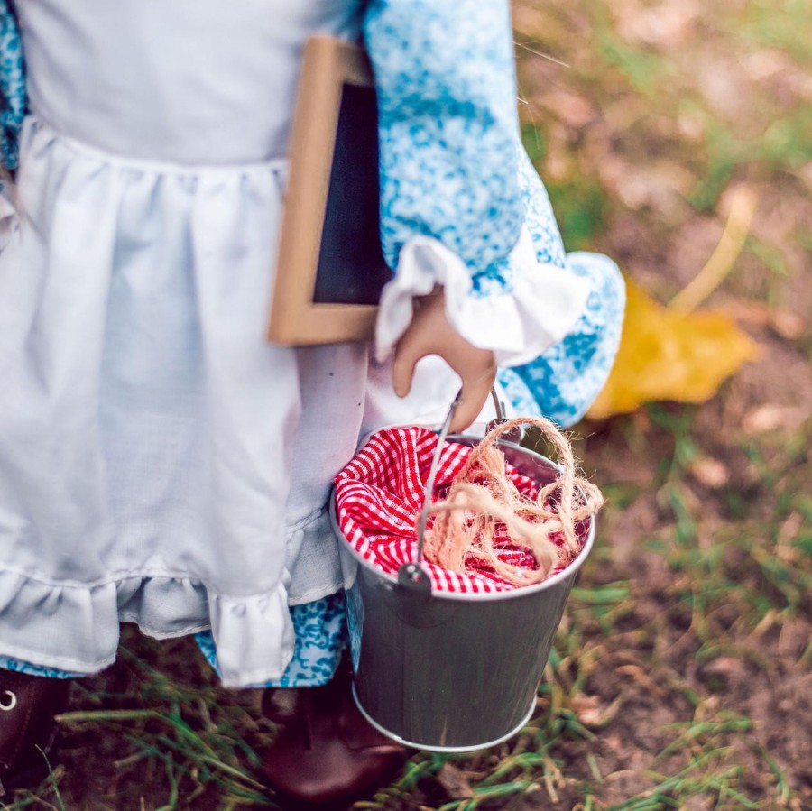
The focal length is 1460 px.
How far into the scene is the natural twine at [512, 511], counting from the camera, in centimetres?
Roughly 45.8 cm.
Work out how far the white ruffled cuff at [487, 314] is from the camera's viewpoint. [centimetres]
Around 43.3 cm.
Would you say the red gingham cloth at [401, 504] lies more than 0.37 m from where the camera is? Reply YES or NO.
YES
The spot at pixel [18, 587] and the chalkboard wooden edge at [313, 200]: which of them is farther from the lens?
The more distant is the spot at pixel [18, 587].
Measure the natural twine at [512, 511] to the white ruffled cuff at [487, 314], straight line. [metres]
I'd say 0.066 m.
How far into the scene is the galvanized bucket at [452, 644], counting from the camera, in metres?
Maybe 0.462 m.
